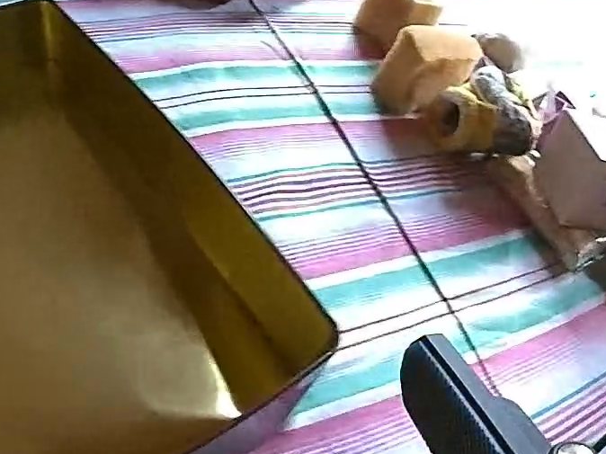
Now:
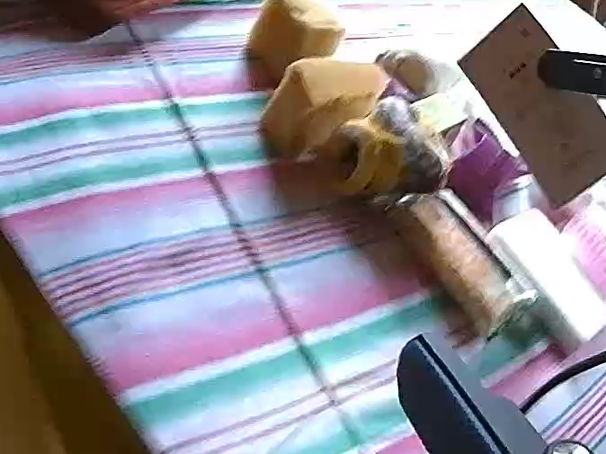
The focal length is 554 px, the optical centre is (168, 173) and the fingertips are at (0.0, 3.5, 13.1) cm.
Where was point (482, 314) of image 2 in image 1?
[570, 251]
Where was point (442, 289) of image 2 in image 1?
[534, 229]
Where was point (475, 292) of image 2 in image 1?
[563, 233]
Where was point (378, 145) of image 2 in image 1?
[476, 109]
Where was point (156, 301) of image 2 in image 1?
[297, 217]
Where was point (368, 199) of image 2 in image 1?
[467, 154]
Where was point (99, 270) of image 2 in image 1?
[246, 189]
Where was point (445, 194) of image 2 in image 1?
[534, 155]
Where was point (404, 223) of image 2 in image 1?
[500, 174]
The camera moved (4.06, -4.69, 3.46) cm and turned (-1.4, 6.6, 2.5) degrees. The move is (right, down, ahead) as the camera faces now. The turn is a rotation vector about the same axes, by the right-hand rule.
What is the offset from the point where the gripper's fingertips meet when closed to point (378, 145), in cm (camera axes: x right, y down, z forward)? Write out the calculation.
Same point in image 1: (476, 109)
Lens distortion: too large to triangulate
Estimated depth ≈ 28.9 cm
Right of the camera ≈ 11.5 cm
Down from the camera ≈ -1.6 cm
Offset = (right, down, depth) - fingertips = (11.5, -1.6, 28.9) - (0.0, 3.5, 13.1) = (11.5, -5.1, 15.8) cm
Is that point where the fingertips would close? no
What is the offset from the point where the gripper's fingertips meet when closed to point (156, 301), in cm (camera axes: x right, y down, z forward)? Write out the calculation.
Same point in image 1: (297, 217)
Lens distortion: small
Corrected for the turn = (297, 217) rotated by (1.4, -6.6, -2.5) degrees = (233, 198)
Disparity in y = 198 - 301 = -103 px
Pixels from centre = 198 - 173 = 25 px
Depth = (focal length * move down - pixels from centre * move ahead) / disparity = (554 * (-4.69) - 25 * 3.46) / (-103) = (-2598.26 - 86.5) / (-103) = -2684.76 / (-103) = 26.1 cm
Right of the camera = (x - centre x) * depth / focal length = (156 - 168) * 26.1 / 554 = -0.6 cm
Down from the camera = (y - centre y) * depth / focal length = (301 - 173) * 26.1 / 554 = 6.0 cm
Offset = (right, down, depth) - fingertips = (-0.6, 6.0, 26.1) - (0.0, 3.5, 13.1) = (-0.6, 2.5, 13.0) cm
Is that point where the fingertips would close? no
